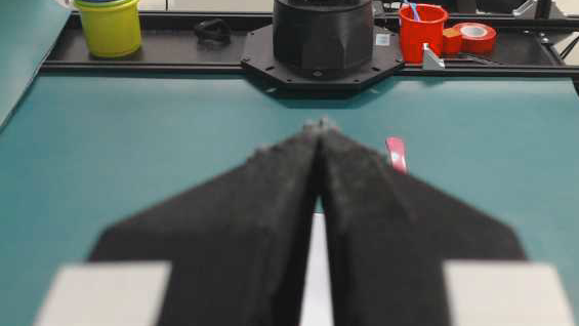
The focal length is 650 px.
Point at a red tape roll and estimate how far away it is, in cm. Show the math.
Pixel: (473, 38)
Edges: (461, 38), (496, 38)
Size in pixels = 496 - 461 = 35 px
Actual size ~ 4.6 cm
Depth = focal length * actual size / size in pixels = 650 * 4.6 / 35 = 85.4 cm
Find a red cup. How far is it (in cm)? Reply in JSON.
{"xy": [420, 32], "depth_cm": 79.4}
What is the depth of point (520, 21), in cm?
92.5
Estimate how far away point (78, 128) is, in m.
0.651
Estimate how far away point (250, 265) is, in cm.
6.3
